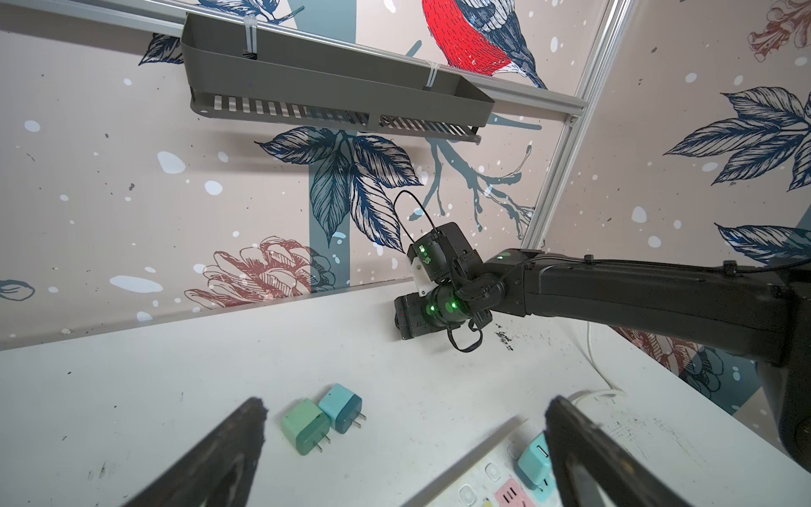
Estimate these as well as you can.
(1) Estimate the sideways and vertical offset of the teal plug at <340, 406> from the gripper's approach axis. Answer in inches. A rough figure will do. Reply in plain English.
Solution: The alignment correction needed for the teal plug at <340, 406> in the gripper's frame is 3 in to the left and 10 in down.
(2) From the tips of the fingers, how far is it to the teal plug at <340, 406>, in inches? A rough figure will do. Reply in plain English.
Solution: The separation between the fingertips and the teal plug at <340, 406> measures 13 in.
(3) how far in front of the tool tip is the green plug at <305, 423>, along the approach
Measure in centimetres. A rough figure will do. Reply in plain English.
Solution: The approach depth from the fingertips to the green plug at <305, 423> is about 16 cm.
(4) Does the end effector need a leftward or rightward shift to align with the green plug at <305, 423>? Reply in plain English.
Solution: To line up with the green plug at <305, 423>, the gripper must shift left.
